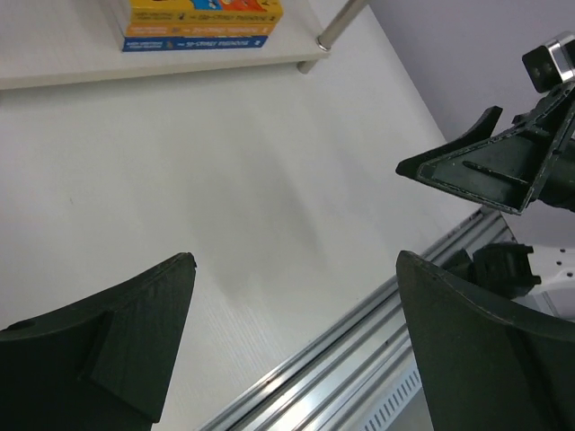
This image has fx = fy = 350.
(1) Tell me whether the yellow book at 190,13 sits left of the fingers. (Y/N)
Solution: Y
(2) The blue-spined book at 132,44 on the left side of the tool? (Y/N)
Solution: Y
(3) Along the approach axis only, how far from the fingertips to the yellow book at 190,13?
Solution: Roughly 32.7 centimeters
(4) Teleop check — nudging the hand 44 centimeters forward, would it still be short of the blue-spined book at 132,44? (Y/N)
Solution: N
